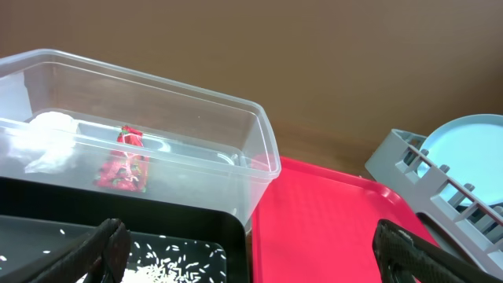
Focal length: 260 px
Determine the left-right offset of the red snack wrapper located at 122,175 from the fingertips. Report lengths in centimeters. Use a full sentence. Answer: For the fingers to line up with the red snack wrapper located at 122,175, the hand should shift 12.5 cm to the left.
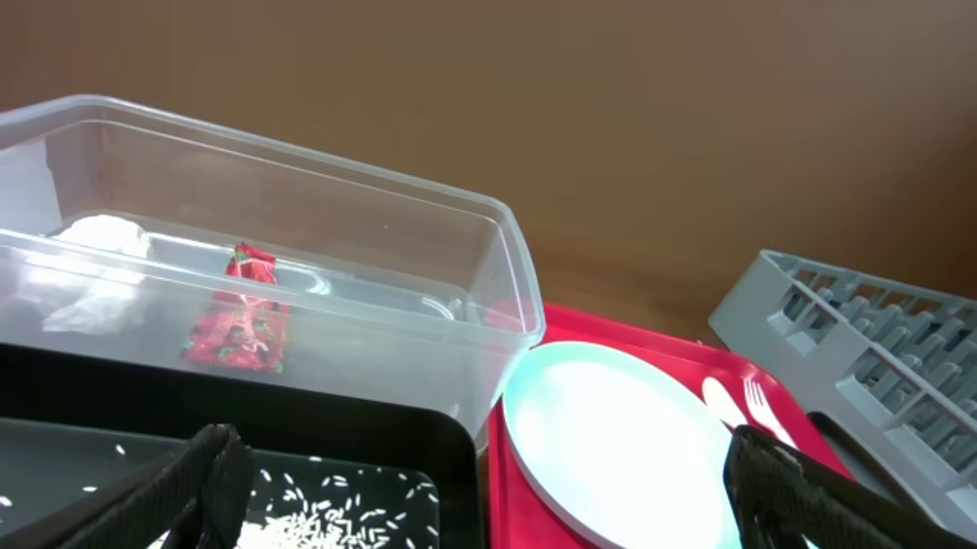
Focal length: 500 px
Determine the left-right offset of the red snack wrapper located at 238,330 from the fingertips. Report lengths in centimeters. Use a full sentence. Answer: For the fingers to line up with the red snack wrapper located at 238,330, the hand should shift 12.2 cm to the left.
